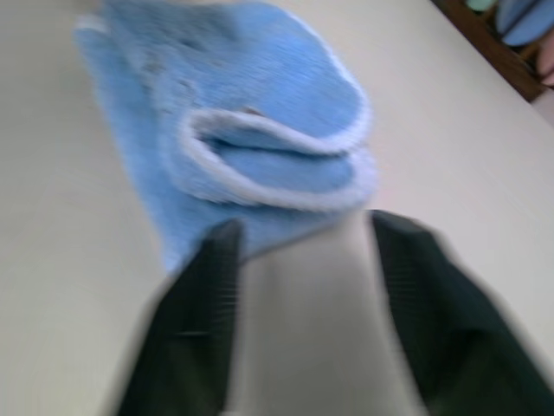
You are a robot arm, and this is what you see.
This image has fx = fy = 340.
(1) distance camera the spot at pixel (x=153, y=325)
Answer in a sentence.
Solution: From the viewpoint of this photo, the spot at pixel (x=153, y=325) is 2.6 in away.
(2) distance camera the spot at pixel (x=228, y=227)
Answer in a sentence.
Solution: From the viewpoint of this photo, the spot at pixel (x=228, y=227) is 3.7 in away.
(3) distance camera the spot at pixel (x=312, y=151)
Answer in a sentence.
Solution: From the viewpoint of this photo, the spot at pixel (x=312, y=151) is 5.7 in away.
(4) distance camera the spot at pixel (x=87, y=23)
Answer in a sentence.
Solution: From the viewpoint of this photo, the spot at pixel (x=87, y=23) is 6.3 in away.
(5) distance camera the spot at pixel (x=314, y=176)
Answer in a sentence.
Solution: From the viewpoint of this photo, the spot at pixel (x=314, y=176) is 5.6 in away.
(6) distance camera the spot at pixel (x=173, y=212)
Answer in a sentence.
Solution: From the viewpoint of this photo, the spot at pixel (x=173, y=212) is 5.1 in away.
